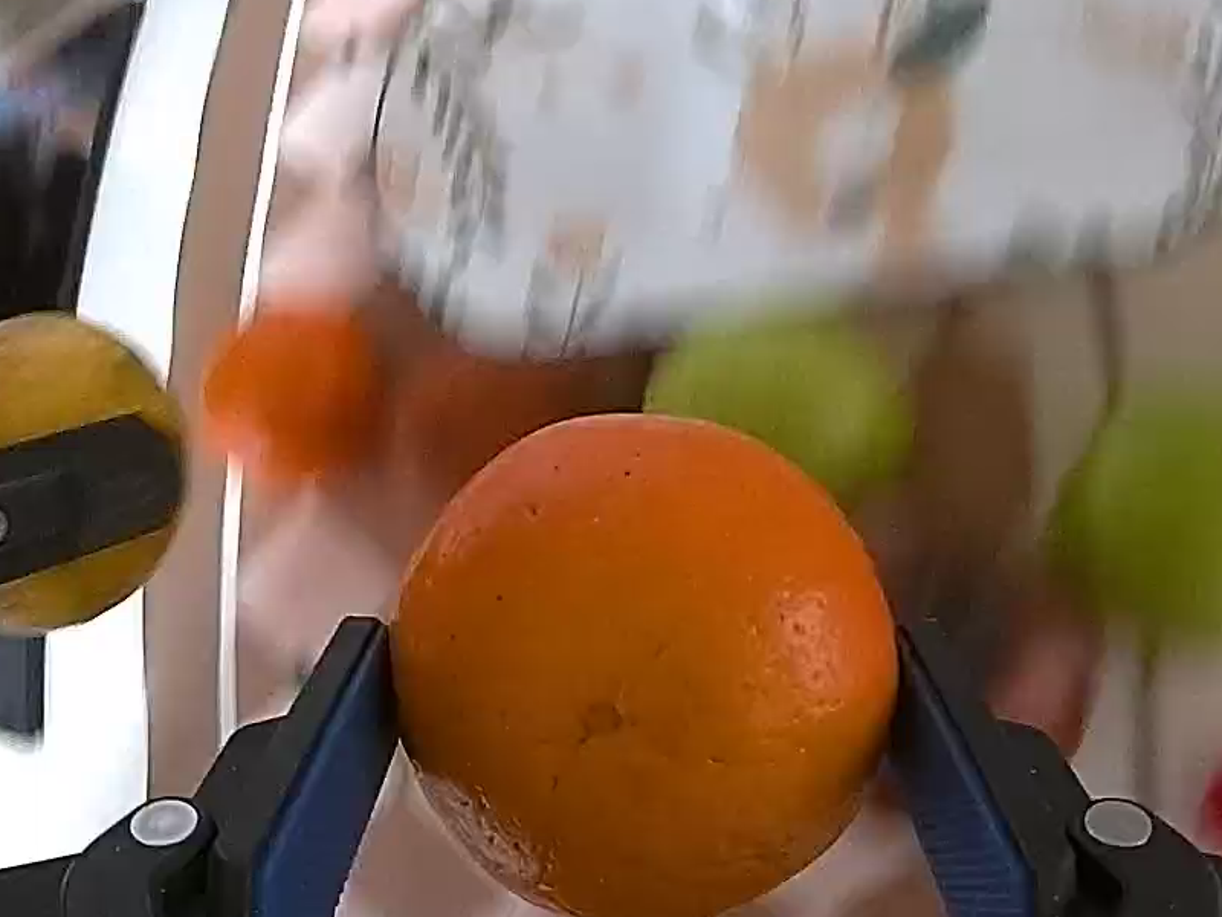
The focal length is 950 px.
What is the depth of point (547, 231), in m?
0.268
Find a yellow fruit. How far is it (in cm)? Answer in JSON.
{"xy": [28, 378], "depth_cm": 13.4}
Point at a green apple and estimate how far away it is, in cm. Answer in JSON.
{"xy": [816, 392], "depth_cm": 18.6}
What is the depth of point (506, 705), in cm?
9.1
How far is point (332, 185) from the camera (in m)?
0.325
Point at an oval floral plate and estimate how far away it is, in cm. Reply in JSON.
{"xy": [766, 68], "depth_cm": 25.2}
